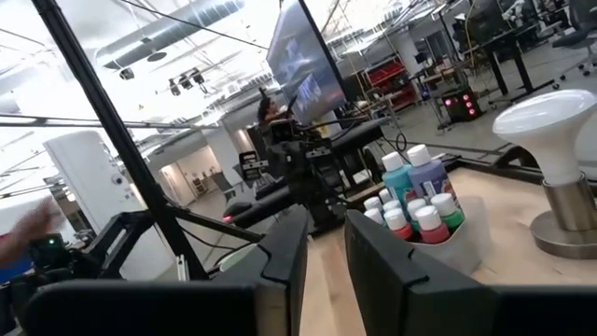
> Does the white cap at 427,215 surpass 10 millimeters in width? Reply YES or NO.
YES
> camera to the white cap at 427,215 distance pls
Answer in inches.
Roughly 14.9 inches
